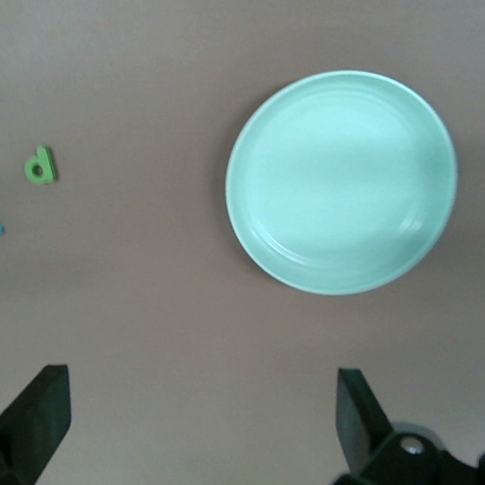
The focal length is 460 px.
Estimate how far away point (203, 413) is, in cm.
49.1
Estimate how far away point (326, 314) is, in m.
0.454
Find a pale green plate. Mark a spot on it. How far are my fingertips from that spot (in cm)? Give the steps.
Where the fingertips would meet: at (207, 378), depth ≈ 16.4 cm
Pale green plate: at (341, 181), depth ≈ 41.0 cm
Forward = object depth - fingertip depth = 41.0 - 16.4 = 24.6 cm
Right of the fingertips ≈ 10.5 cm
Down from the fingertips ≈ -8.7 cm
Straight-line distance = sqrt(forward^2 + right^2 + down^2) = sqrt(24.6^2 + 10.5^2 + (-8.7)^2) = 28.1 cm
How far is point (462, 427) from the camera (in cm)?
49.4
